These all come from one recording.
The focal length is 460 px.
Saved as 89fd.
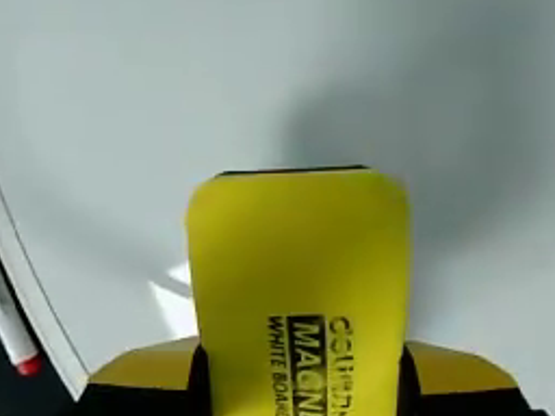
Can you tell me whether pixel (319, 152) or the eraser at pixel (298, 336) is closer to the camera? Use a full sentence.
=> Looking at pixel (319, 152) and the eraser at pixel (298, 336), the camera sits closer to the eraser at pixel (298, 336).
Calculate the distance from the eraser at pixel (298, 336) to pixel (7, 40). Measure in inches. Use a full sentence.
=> A straight line from the eraser at pixel (298, 336) to pixel (7, 40) would be 7.5 inches long.
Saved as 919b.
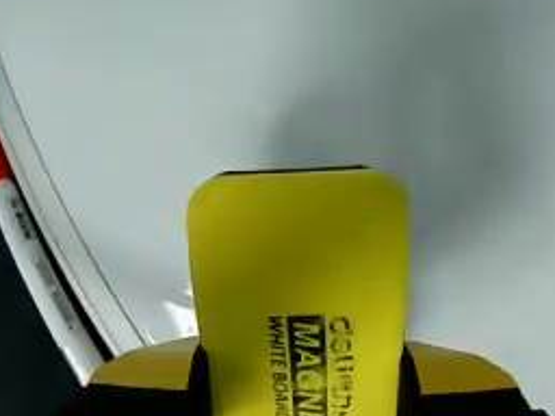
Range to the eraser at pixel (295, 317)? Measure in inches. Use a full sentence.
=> From the viewpoint of this photo, the eraser at pixel (295, 317) is 3.7 inches away.
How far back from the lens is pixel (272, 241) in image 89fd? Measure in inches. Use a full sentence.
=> The distance from the camera to pixel (272, 241) in image 89fd is 3.7 inches.
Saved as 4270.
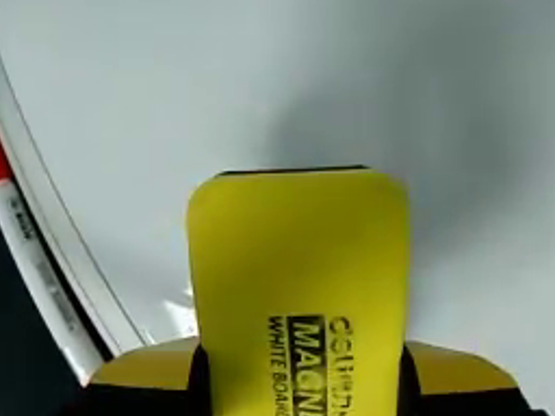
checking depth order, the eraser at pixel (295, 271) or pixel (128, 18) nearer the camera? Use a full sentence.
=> Looking at the eraser at pixel (295, 271) and pixel (128, 18), what sits nearer the lens is the eraser at pixel (295, 271).
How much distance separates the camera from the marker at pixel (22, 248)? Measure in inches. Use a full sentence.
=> The camera sees the marker at pixel (22, 248) at a depth of 7.3 inches.
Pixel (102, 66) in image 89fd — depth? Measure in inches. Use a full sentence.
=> Pixel (102, 66) in image 89fd appears at a camera distance of 7.0 inches.
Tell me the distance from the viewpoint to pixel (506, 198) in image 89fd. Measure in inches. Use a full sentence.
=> Pixel (506, 198) in image 89fd is at a depth of 6.5 inches.
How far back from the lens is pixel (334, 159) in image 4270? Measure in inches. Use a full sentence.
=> Measured from the camera, pixel (334, 159) in image 4270 is 6.7 inches away.
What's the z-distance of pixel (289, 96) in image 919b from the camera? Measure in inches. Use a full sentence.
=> By my estimate, pixel (289, 96) in image 919b is 6.7 inches from the camera.
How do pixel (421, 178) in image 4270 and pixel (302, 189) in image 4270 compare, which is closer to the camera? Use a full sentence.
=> Pixel (421, 178) in image 4270 and pixel (302, 189) in image 4270 differ in depth, and the closer of them is pixel (302, 189) in image 4270.
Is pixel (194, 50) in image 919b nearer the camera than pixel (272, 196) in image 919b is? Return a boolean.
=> False
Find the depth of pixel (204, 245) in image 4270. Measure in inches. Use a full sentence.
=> In camera coordinates, pixel (204, 245) in image 4270 has a depth of 3.8 inches.
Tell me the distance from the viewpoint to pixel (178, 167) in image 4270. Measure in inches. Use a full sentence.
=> The distance between the lens and pixel (178, 167) in image 4270 is 7.0 inches.
